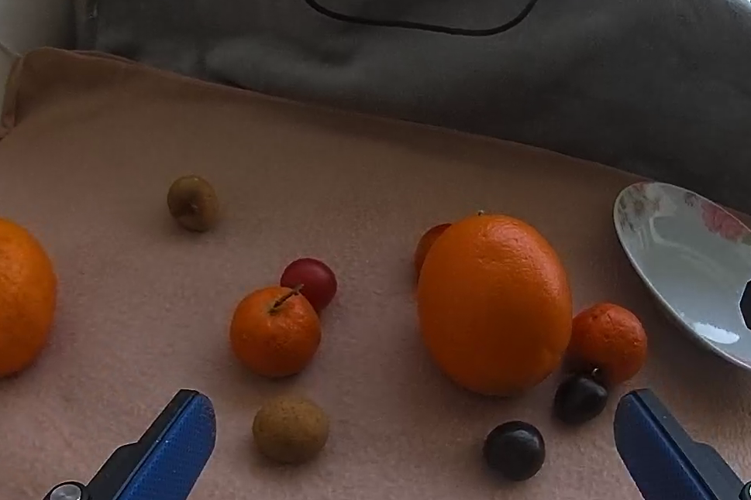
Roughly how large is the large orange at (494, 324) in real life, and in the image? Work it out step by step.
True size: about 7.3 cm
Endpoints: (494, 215), (494, 395)
Size in the image = 395 - 215 = 180 px
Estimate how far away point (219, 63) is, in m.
0.311
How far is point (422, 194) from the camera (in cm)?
29.4
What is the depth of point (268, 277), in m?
0.222
